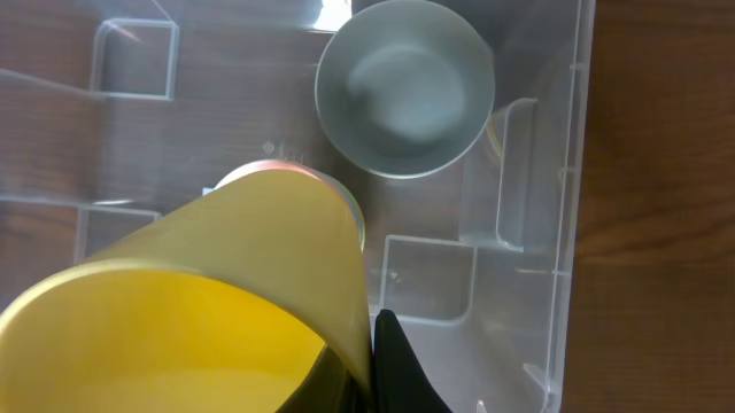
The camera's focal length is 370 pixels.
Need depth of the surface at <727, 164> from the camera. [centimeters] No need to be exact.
~30 cm.

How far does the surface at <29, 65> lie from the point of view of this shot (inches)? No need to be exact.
~14 in.

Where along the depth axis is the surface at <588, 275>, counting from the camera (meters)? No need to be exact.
~0.31 m.

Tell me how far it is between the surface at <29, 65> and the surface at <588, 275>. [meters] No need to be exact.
~0.54 m.

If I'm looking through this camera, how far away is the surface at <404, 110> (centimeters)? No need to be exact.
~30 cm.

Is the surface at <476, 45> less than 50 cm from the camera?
Yes.

